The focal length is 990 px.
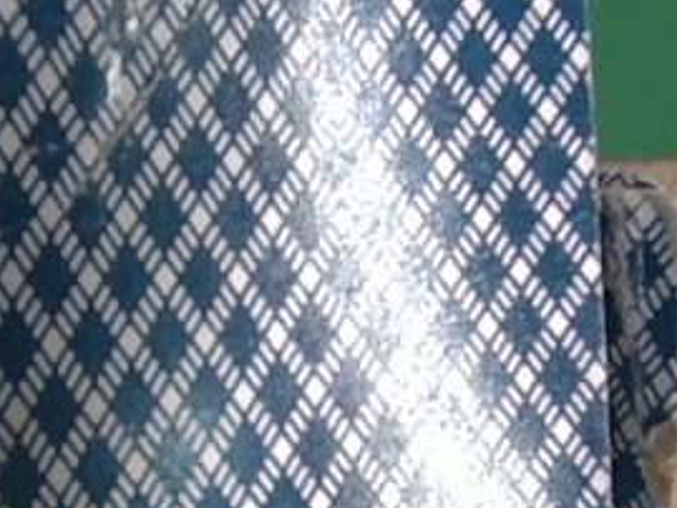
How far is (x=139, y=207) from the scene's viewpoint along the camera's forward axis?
0.051 meters

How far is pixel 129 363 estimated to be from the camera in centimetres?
5.0

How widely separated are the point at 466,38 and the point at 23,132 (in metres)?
0.025

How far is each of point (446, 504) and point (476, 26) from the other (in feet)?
0.089

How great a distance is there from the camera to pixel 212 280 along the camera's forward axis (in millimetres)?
53

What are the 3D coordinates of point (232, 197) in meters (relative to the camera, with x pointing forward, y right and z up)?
(0.053, -0.006, 0.003)

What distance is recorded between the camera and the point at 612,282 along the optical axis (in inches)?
2.36

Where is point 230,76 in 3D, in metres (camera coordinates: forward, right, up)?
(0.053, -0.006, 0.009)

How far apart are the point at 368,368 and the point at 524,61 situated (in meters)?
0.020

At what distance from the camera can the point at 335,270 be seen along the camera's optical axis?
55 mm

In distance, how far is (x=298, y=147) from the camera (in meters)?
0.054

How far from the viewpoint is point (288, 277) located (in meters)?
0.054

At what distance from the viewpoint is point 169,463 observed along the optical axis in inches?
1.99

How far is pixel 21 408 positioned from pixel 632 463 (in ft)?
0.117

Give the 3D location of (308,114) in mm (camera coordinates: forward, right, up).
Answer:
(55, -2, 7)

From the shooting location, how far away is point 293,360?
0.177 ft
